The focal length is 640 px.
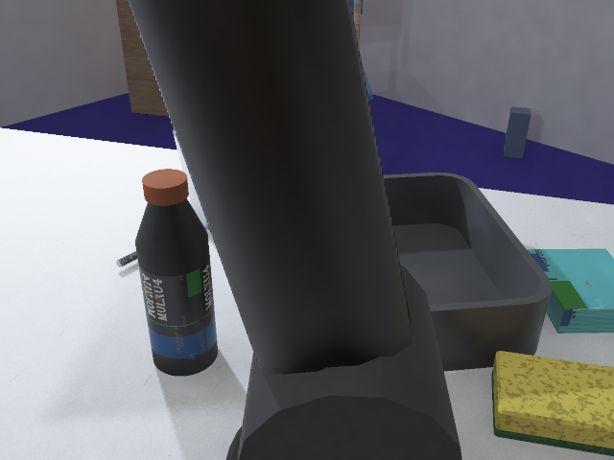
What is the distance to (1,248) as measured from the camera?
64.4 centimetres

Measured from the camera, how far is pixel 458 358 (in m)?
0.49

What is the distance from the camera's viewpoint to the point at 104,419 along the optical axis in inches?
17.82

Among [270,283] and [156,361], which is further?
[156,361]

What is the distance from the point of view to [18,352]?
20.17 inches

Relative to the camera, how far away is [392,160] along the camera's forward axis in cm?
283.9

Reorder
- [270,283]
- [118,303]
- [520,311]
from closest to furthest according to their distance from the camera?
[270,283], [520,311], [118,303]

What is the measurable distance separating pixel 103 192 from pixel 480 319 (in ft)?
1.55

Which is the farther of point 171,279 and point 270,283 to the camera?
point 171,279

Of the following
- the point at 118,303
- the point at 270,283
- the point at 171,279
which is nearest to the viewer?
the point at 270,283

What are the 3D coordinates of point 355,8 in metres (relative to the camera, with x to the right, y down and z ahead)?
(0.183, -0.839, 2.424)

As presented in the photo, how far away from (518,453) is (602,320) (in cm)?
16.2

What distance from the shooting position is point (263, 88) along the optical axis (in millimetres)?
224

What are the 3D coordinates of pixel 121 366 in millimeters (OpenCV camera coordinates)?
(-144, 106, 499)

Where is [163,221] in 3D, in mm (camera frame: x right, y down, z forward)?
(-96, -5, 431)

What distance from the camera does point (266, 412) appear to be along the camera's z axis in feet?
0.94

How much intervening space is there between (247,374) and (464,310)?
0.17 metres

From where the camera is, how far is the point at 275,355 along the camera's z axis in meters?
0.29

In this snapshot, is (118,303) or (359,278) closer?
(359,278)

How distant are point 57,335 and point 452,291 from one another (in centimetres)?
34.3

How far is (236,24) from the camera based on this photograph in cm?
21.2

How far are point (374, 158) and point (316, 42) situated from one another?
60mm

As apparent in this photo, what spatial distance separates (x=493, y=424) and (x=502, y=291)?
0.509ft
